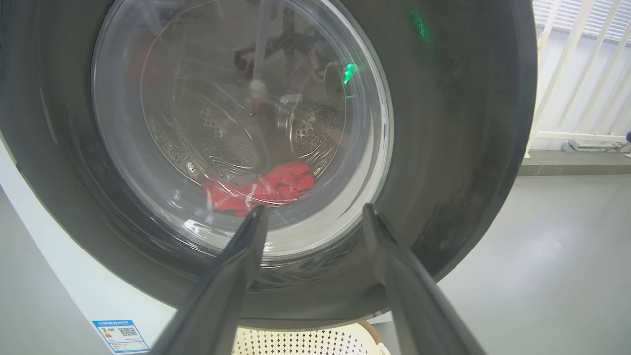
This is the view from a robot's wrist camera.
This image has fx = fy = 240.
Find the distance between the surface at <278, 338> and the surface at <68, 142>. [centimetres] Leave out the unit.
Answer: 43.2
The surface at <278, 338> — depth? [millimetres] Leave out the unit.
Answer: 431
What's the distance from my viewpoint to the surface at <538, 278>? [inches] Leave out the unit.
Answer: 25.9
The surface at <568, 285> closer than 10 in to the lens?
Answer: No
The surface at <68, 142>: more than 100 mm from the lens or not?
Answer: Yes
